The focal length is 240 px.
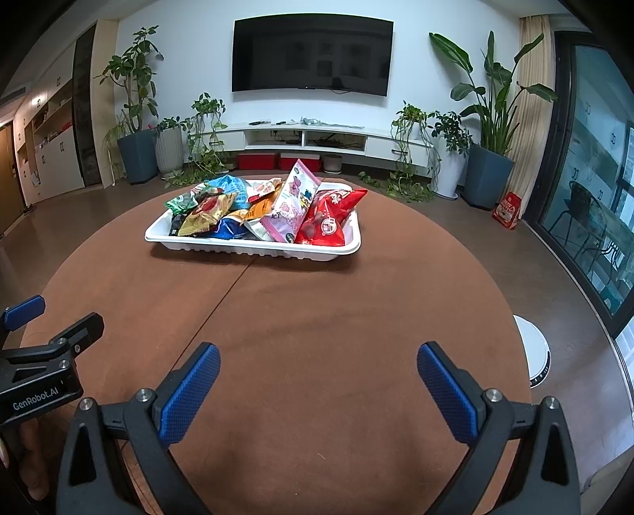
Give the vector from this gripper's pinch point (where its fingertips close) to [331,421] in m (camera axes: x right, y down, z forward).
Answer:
(0.008, 0.062, 0.014)

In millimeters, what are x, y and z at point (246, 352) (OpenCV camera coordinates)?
(-57, 61, 181)

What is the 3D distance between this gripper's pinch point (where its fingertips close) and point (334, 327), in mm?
78

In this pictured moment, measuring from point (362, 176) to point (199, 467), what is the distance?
6.743ft

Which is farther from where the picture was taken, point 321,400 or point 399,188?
point 399,188

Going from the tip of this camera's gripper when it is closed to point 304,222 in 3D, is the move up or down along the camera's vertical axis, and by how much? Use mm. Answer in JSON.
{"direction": "up", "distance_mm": 98}

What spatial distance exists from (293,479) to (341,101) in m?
2.26

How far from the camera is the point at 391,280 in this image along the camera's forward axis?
0.26 m

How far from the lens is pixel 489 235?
142.6 centimetres

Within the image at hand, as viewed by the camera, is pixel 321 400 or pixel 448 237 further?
pixel 448 237

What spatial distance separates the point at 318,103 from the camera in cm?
171.2

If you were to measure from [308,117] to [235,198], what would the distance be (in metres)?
1.99

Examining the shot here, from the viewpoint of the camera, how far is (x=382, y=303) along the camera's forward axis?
0.23 m

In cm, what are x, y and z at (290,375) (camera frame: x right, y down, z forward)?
(-2.1, 7.4, 16.9)

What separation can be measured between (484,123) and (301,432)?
7.575 feet

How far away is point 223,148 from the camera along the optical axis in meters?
1.72

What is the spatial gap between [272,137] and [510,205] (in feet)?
6.93

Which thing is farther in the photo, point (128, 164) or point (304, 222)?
point (128, 164)

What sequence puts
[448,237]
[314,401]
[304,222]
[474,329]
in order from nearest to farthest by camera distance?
[314,401] → [474,329] → [304,222] → [448,237]

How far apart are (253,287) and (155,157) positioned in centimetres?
248.2

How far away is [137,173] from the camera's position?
176.0 cm

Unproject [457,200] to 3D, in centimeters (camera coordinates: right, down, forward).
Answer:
(123.3, -66.6, 183.3)

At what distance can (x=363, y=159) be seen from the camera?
1893 mm

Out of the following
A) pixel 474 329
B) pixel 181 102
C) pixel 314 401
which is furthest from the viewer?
pixel 181 102

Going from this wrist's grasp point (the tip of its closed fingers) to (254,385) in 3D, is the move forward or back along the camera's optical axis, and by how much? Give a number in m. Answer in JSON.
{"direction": "forward", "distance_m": 0.031}

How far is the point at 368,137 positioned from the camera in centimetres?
160.9

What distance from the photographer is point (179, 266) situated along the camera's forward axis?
0.25 meters
